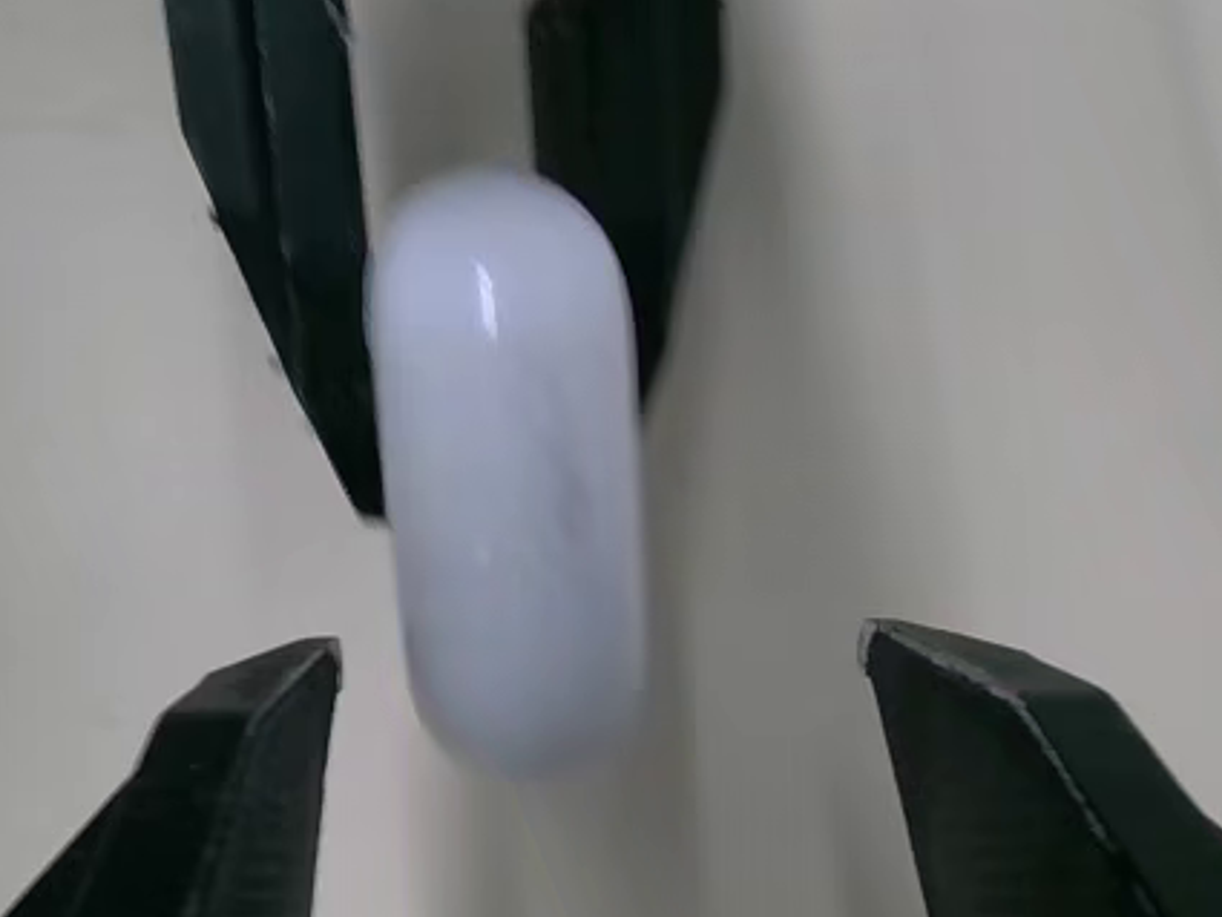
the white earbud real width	2.0 cm
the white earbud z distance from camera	8.1 cm
